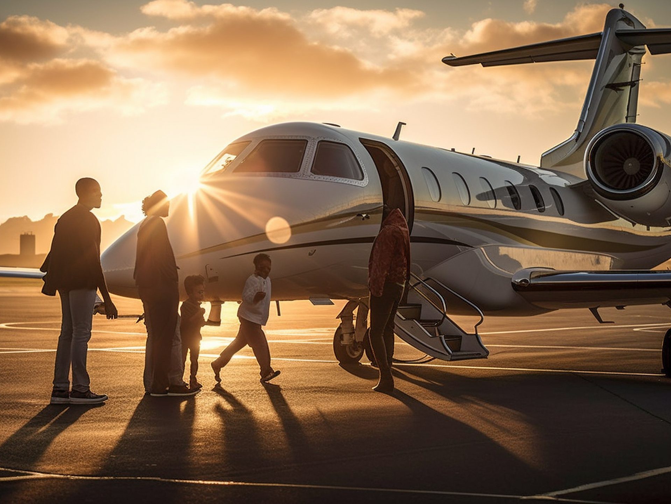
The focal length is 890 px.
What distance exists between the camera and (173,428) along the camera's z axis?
23.6ft

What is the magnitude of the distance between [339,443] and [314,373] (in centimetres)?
502

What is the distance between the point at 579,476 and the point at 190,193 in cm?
650

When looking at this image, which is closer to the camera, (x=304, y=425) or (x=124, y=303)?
(x=304, y=425)

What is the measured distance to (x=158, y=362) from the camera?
9.32 metres

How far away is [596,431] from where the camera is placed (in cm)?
729

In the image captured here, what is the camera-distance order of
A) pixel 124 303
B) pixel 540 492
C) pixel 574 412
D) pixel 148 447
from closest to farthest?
pixel 540 492 → pixel 148 447 → pixel 574 412 → pixel 124 303

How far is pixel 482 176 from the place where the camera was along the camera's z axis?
14.4 metres

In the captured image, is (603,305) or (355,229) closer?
(355,229)

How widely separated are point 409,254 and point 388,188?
235 cm

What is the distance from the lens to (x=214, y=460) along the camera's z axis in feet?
19.3

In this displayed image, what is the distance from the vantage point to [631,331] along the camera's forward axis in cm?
2208

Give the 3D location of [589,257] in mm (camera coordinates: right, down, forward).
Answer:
(4666, 110, 16530)

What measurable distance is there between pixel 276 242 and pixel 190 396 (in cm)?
218

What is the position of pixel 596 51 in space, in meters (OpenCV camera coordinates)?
(5.82, -4.47, 20.04)

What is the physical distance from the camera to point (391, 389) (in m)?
9.83

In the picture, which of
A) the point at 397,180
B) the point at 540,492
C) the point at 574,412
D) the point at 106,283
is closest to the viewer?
the point at 540,492

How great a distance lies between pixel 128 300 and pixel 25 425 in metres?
45.2

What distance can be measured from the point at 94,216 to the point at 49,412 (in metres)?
2.13

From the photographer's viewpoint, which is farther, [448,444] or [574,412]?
[574,412]

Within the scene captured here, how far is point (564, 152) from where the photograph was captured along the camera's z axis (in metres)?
19.3

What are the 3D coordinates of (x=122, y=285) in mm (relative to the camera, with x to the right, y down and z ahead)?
(-2442, 378, 10111)

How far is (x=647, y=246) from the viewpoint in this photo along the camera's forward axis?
59.2 ft
